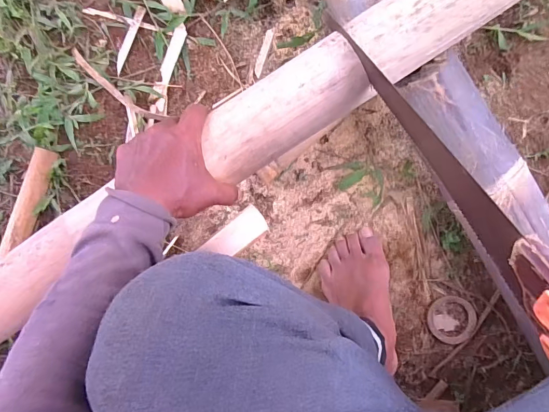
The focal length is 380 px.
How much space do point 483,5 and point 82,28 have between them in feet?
1.92

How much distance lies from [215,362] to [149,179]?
0.20m

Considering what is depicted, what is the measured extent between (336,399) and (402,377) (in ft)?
1.18

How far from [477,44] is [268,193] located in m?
0.40

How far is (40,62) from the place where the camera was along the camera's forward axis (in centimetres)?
60.9

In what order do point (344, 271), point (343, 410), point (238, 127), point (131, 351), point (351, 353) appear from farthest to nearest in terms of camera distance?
point (344, 271), point (238, 127), point (351, 353), point (343, 410), point (131, 351)

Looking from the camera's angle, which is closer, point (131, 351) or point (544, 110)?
point (131, 351)

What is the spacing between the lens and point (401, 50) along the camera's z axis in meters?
0.39

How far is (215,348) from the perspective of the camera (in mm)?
215

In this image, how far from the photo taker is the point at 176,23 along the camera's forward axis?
620 millimetres

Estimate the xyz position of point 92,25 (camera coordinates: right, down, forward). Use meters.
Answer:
(-0.298, -0.295, 0.624)

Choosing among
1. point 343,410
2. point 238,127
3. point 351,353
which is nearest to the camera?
point 343,410

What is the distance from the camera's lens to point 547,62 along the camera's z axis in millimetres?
578

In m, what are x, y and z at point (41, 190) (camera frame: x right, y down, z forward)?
(-0.368, -0.025, 0.597)

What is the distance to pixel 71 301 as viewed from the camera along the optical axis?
283 millimetres

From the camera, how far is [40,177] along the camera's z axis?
0.60m

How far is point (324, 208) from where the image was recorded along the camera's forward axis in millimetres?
584

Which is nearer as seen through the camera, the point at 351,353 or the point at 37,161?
the point at 351,353

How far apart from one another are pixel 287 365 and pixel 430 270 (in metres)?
0.40

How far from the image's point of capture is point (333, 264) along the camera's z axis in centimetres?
56.7

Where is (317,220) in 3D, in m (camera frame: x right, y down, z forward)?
(0.068, 0.023, 0.585)

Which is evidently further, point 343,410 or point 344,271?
point 344,271

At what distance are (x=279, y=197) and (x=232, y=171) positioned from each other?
0.633 ft
